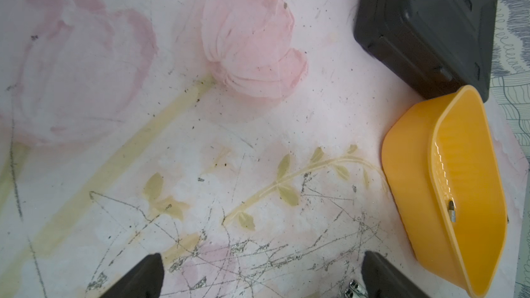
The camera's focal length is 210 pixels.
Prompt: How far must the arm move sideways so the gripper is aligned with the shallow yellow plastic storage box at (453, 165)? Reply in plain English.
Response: Close to 309 mm to the right.

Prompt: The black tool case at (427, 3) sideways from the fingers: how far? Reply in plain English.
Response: That's 174 mm to the right.

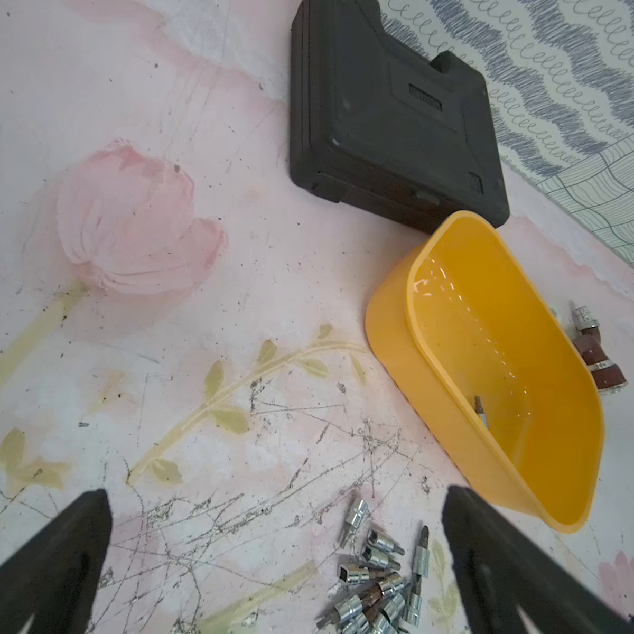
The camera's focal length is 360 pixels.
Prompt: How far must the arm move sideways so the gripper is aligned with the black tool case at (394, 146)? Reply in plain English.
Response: Close to 98 mm to the right.

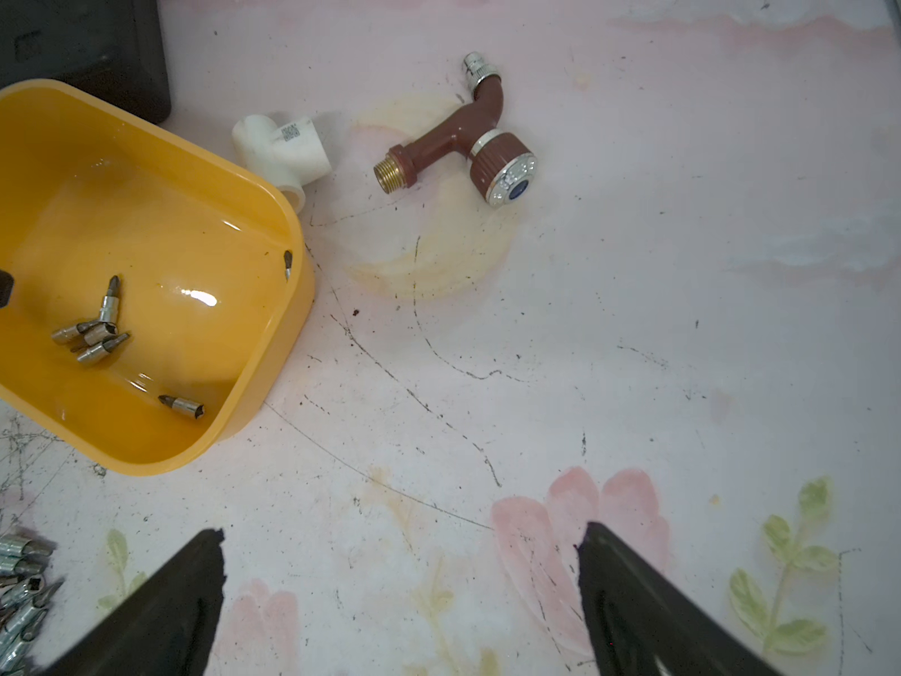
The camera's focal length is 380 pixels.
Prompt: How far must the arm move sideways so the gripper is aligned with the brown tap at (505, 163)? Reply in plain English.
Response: Close to 65 mm to the right.

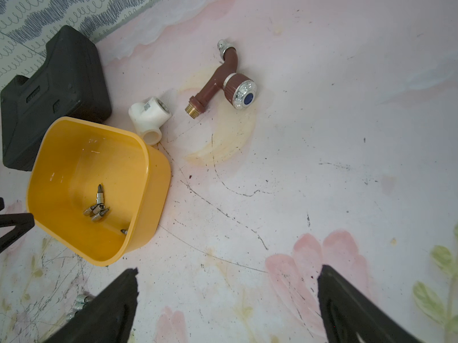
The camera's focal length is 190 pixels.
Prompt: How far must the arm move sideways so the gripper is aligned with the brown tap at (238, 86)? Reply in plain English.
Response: Close to 14 mm to the right.

